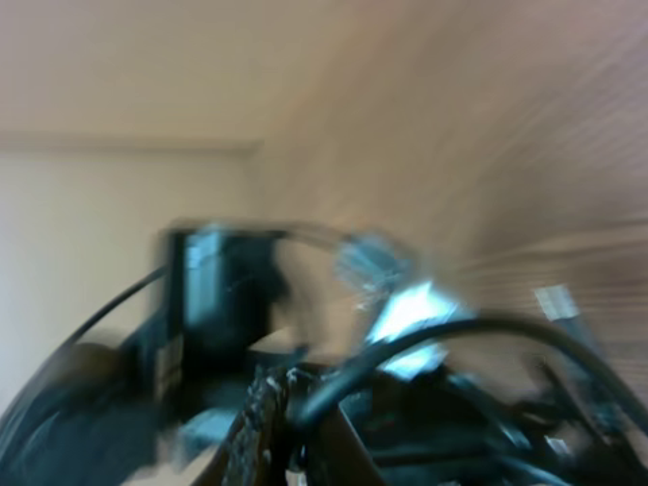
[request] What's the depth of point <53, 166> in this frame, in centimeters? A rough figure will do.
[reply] 82cm
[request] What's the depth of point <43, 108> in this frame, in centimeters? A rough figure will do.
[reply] 71cm
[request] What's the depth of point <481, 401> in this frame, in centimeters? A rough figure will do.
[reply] 20cm
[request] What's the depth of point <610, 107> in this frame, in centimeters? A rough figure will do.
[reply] 27cm
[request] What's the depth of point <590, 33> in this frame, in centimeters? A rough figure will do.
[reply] 28cm
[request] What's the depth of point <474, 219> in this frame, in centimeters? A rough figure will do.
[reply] 39cm
